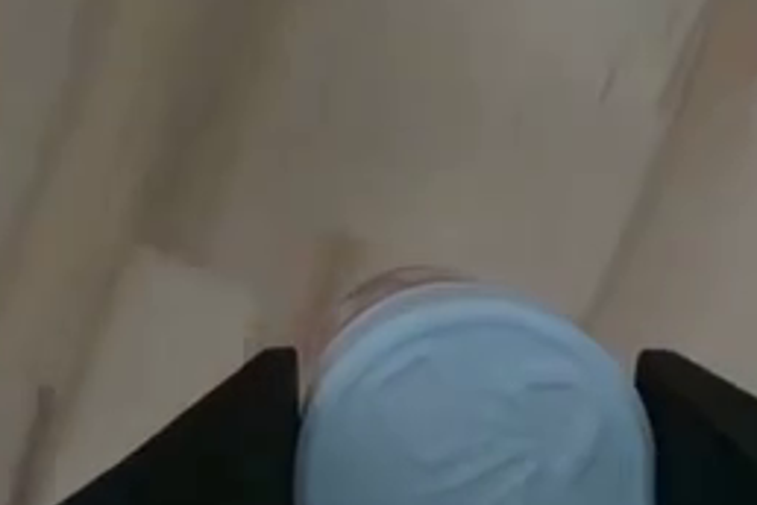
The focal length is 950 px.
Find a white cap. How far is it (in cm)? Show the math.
Position in the image: (473, 494)
Opposite edges: (297, 475), (649, 475)
Size in pixels = 649 - 297 = 352 px
Physical size ~ 3.5 cm
Distance = focal length * physical size / size in pixels = 950 * 3.5 / 352 = 9.4 cm
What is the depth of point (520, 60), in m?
0.27
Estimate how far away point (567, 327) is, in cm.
9.4
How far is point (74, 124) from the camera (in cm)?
27.3
